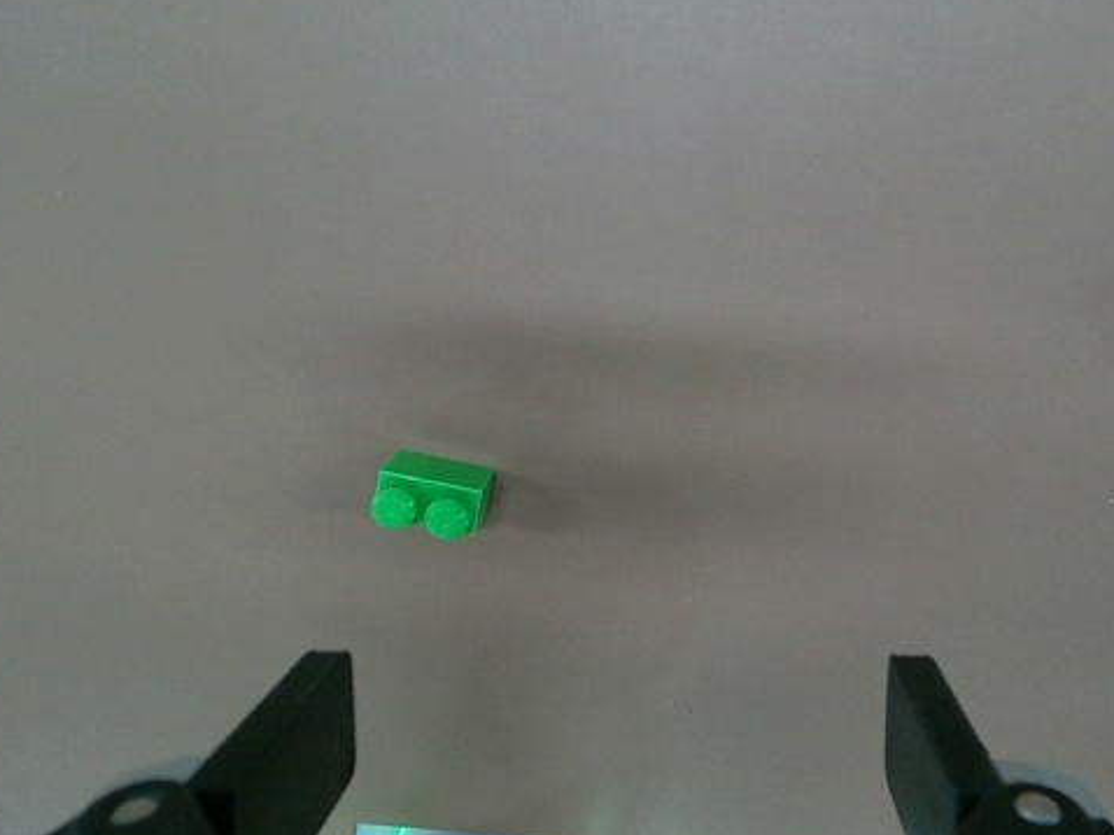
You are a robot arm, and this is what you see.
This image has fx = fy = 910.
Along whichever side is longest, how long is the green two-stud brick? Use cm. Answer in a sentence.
That's around 6.7 centimeters.
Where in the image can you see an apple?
The camera can't see the apple from here.
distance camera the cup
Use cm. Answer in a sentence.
I can't find the cup in this picture.
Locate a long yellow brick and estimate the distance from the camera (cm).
I can't find the long yellow brick in this picture.
